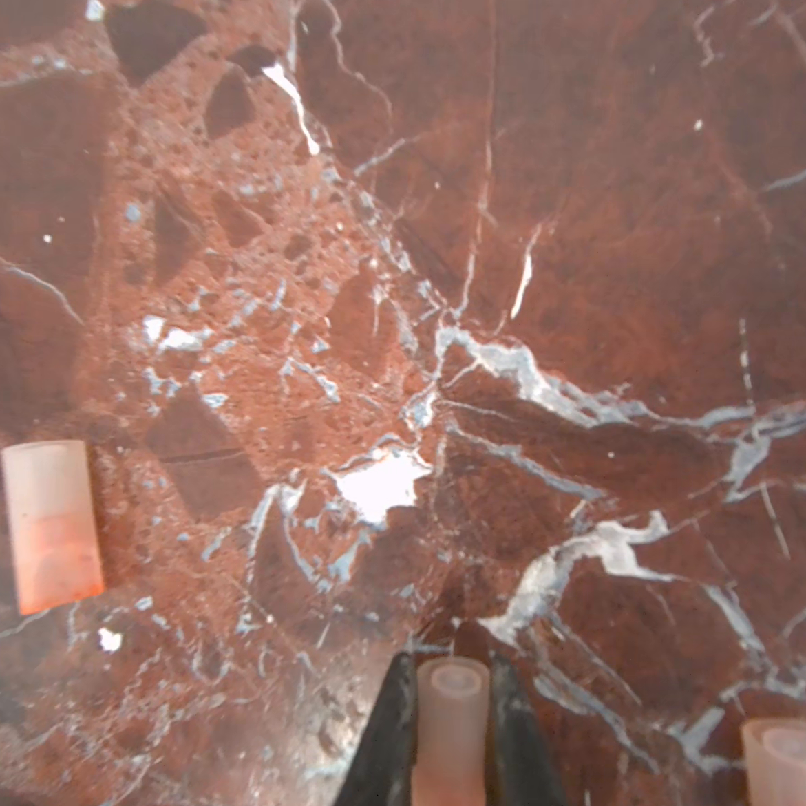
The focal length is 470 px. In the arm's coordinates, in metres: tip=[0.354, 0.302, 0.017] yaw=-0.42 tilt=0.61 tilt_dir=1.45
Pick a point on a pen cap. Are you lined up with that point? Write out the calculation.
Pen cap: at (450, 737)
Going straight down, the gripper lands at: (441, 670)
Offset right in the picture ≈ 0.002 m
Offset up in the picture ≈ -0.012 m
Picture right, in the arm's axes = (cos(yaw), sin(yaw)) = (cos(-0.42), sin(-0.42)) = (0.913, -0.408)
Picture up, in the arm's axes = (-sin(yaw), cos(yaw)) = (0.408, 0.913)
Move = offset right × picture right + offset up × picture up = 0.002 × (0.913, -0.408) + (-0.012) × (0.408, 0.913) = (-0.003, -0.012) m
New position = tip + move = (0.354, 0.302) + (-0.003, -0.012) = (0.351, 0.290) m
Length of the move = √((-0.003)² + (-0.012)²) = 0.012 m
Lined up (within 0.02 m)? 0.012 < 0.02, so yes
